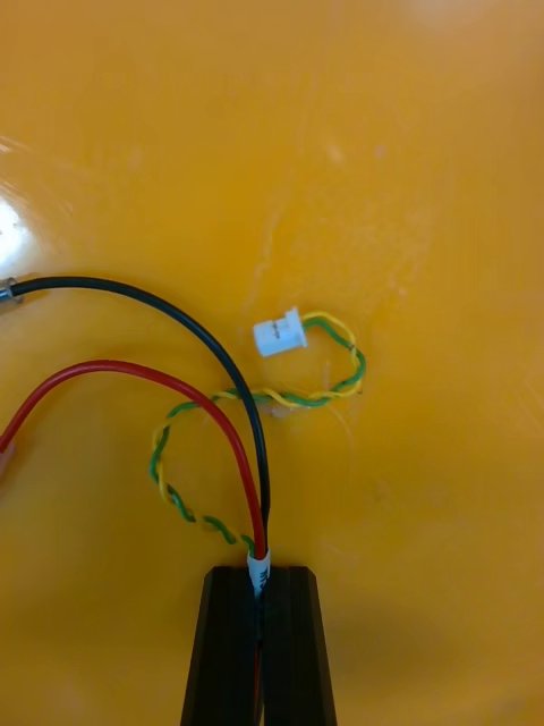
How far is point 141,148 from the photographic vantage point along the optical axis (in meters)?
0.069

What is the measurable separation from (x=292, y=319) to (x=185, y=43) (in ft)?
0.143

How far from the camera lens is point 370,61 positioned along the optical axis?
6.4cm

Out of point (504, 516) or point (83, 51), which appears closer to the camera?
point (83, 51)

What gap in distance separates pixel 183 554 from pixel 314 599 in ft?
0.094

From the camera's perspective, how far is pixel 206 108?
6.7cm

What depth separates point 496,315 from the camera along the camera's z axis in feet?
0.248

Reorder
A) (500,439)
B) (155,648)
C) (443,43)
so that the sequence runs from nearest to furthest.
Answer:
1. (443,43)
2. (500,439)
3. (155,648)

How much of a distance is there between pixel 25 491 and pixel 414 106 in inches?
3.93

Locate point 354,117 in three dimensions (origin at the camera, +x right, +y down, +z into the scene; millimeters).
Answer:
(14, -37, 67)

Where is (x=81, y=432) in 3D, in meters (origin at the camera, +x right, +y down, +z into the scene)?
(-0.035, 0.014, 0.086)

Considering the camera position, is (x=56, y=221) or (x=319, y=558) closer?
(x=56, y=221)

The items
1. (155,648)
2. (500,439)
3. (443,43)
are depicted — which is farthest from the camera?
(155,648)

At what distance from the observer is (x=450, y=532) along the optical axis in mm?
91

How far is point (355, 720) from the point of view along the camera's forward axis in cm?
11.0

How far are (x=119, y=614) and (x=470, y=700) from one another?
86 millimetres

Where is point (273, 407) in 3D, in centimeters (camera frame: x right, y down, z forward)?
(0.2, 0.8, 8.3)

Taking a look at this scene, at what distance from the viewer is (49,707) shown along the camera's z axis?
112 millimetres

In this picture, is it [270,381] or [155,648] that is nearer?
[270,381]

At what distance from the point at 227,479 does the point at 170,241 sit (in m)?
0.046

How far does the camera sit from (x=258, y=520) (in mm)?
86

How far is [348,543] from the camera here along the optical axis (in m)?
0.092
